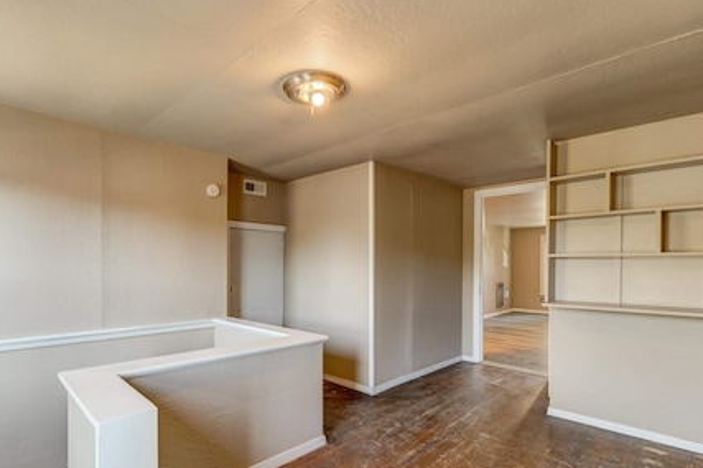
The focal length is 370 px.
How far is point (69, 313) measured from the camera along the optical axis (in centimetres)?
245

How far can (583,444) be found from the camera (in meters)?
2.88

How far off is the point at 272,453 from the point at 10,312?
2.02m

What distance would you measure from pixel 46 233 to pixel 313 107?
82.4 inches

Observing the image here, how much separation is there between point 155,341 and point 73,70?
2.12 m

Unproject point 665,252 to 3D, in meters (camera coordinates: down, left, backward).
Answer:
(0.17, -2.22, -2.99)

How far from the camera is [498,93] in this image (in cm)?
249

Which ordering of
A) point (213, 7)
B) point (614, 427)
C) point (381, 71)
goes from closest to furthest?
point (213, 7) → point (381, 71) → point (614, 427)

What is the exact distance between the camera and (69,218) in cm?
250

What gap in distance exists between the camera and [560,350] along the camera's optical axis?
11.2 feet

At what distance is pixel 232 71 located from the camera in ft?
6.76

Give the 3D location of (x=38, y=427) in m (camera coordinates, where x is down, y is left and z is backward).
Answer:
(1.34, 2.17, -2.15)

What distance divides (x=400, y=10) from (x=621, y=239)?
274 cm

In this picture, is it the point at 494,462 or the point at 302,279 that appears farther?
the point at 302,279

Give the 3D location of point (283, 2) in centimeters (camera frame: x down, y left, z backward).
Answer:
(-93, 30, -155)

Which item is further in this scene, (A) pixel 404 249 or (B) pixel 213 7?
(A) pixel 404 249

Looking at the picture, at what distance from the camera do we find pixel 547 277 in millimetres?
3531

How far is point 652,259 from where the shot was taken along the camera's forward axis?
3207 mm

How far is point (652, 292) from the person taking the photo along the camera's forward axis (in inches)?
125

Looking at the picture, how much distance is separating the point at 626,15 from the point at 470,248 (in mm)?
3834

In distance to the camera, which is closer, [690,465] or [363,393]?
[690,465]

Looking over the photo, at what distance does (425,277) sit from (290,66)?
3242 mm

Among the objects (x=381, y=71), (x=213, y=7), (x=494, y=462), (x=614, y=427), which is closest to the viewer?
(x=213, y=7)
